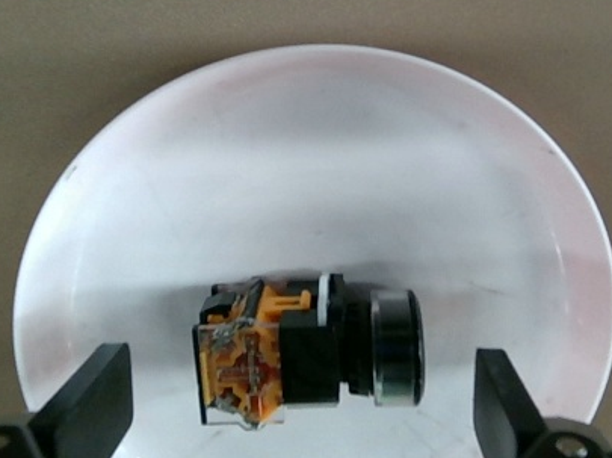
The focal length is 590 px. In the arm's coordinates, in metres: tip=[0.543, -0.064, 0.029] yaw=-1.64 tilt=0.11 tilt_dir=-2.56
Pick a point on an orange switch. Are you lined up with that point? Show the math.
Orange switch: pixel (306, 358)
Where the gripper would land: (308, 354)
Gap right in the picture ≈ -0.001 m
Gap up in the picture ≈ -0.001 m
Picture right, in the arm's axes = (cos(yaw), sin(yaw)) = (cos(-1.64), sin(-1.64)) = (-0.069, -0.998)
Picture up, in the arm's axes = (-sin(yaw), cos(yaw)) = (0.998, -0.069)
Move = gap right * picture right + gap up * picture up = -0.001 * (-0.069, -0.998) + (-0.001) * (0.998, -0.069) = (-0.001, 0.001) m
New position = tip + move = (0.543, -0.064) + (-0.001, 0.001) = (0.542, -0.063) m
Length of the move = sqrt((-0.001)^2 + 0.001^2) = 0.001 m
Lined up (within 0.02 m)? 0.001 < 0.02, so yes
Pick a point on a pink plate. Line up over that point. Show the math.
Pink plate: pixel (315, 164)
Where the gripper would land: (308, 354)
Gap right in the picture ≈ 0.004 m
Gap up in the picture ≈ 0.050 m
Picture right, in the arm's axes = (cos(yaw), sin(yaw)) = (cos(-1.64), sin(-1.64)) = (-0.069, -0.998)
Picture up, in the arm's axes = (-sin(yaw), cos(yaw)) = (0.998, -0.069)
Move = gap right * picture right + gap up * picture up = 0.004 * (-0.069, -0.998) + 0.050 * (0.998, -0.069) = (0.050, -0.007) m
New position = tip + move = (0.543, -0.064) + (0.050, -0.007) = (0.593, -0.071) m
Length of the move = sqrt(0.050^2 + (-0.007)^2) = 0.050 m
Lined up already (within 0.02 m)? 0.050 >= 0.02, so no
